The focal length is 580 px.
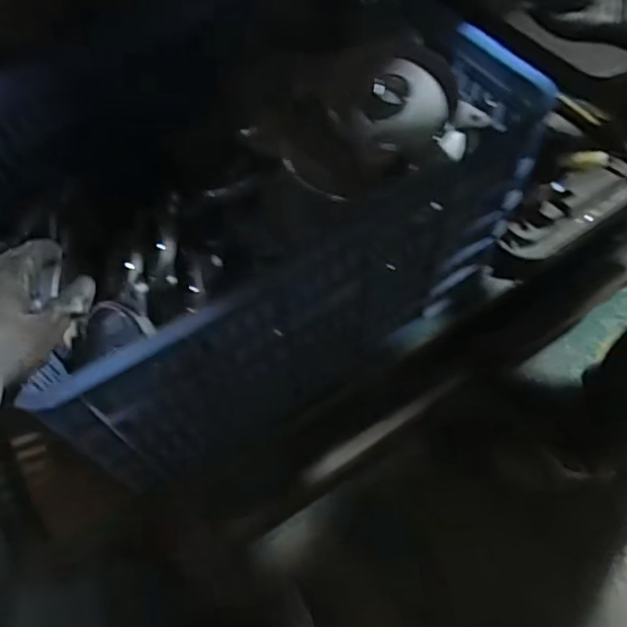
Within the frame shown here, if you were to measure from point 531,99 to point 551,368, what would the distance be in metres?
1.15

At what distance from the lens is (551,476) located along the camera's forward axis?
135.8 centimetres

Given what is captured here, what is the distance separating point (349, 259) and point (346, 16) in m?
0.49

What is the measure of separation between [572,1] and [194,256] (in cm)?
51.4

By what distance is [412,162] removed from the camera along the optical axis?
23.90 inches

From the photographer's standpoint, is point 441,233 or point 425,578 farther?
point 425,578

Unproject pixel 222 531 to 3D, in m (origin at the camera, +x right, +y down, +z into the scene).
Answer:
(-0.190, 0.454, 1.206)

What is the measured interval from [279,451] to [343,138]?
2.633 ft

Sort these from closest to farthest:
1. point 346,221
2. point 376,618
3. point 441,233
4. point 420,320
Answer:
1. point 346,221
2. point 441,233
3. point 420,320
4. point 376,618

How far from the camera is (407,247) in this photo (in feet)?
2.06

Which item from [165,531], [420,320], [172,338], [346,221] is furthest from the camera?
[165,531]

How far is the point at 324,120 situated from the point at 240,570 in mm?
953

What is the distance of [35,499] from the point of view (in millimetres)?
691

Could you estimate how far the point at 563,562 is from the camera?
133.9 centimetres

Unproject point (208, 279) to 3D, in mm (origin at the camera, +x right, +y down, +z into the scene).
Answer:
(-115, -37, 632)

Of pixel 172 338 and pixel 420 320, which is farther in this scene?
pixel 420 320

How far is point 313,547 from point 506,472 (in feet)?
1.64

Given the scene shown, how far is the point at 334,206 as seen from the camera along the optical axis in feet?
1.93

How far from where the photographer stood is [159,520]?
1190 millimetres

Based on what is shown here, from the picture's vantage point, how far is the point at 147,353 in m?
0.47

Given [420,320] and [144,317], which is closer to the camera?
[144,317]

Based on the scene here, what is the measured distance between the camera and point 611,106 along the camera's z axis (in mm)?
915

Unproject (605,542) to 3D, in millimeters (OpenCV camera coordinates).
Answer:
(681, 533, 1350)
